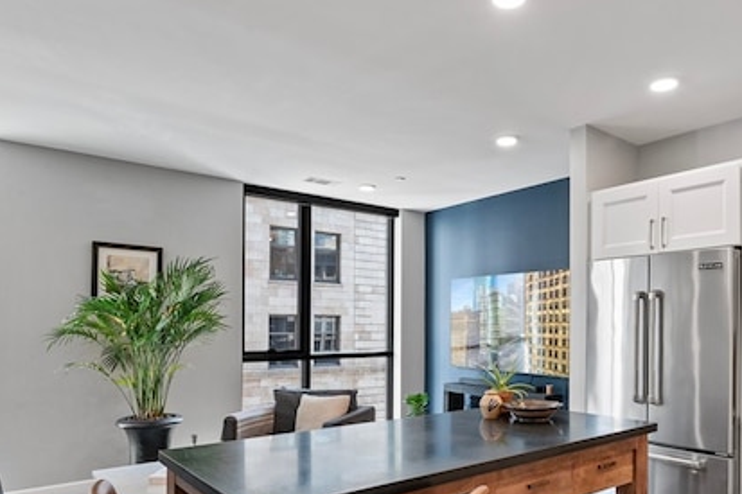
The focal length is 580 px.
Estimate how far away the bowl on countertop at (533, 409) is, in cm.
262.7
